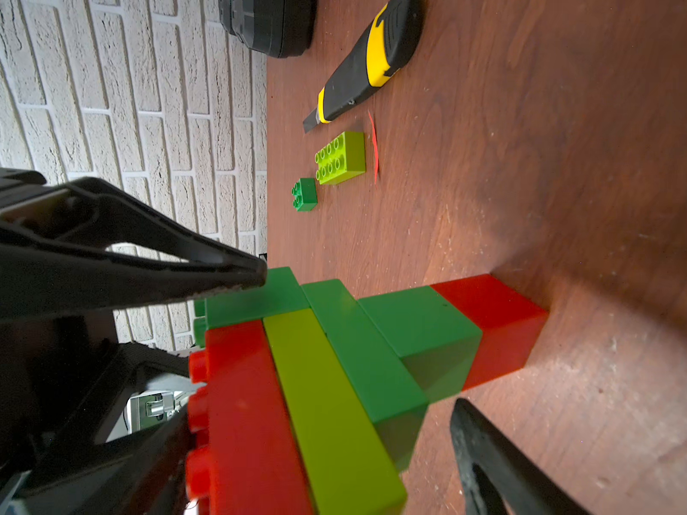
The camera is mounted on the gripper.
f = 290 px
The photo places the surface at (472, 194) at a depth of 15 centimetres.
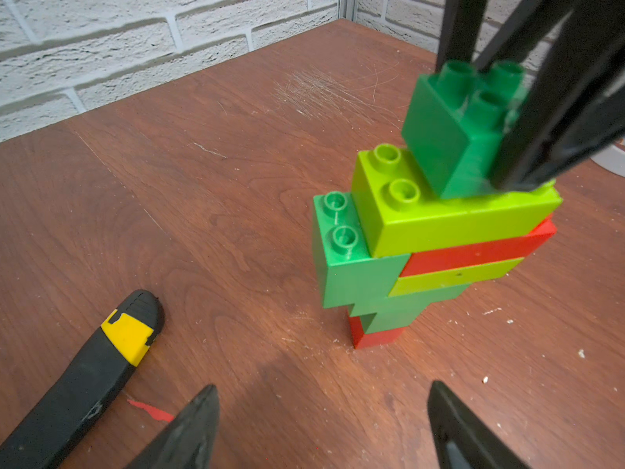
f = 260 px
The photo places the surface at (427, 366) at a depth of 19 centimetres.
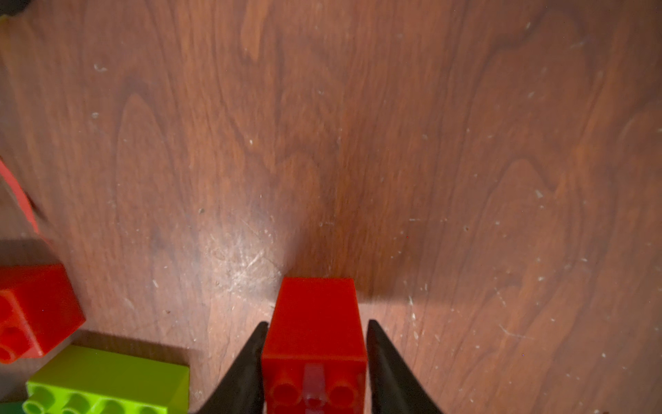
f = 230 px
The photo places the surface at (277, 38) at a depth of 8 centimetres.
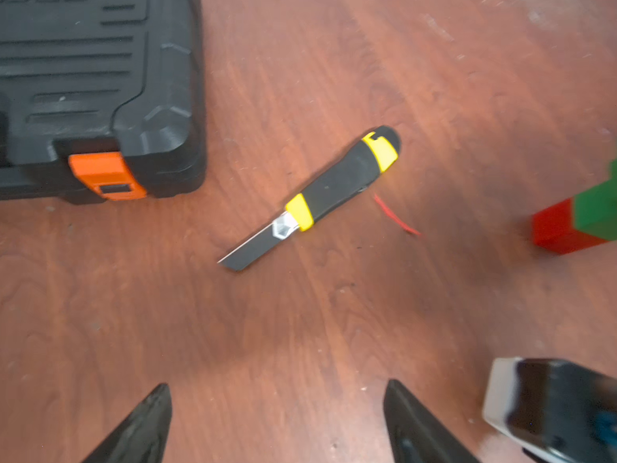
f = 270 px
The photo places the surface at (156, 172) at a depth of 20 centimetres.
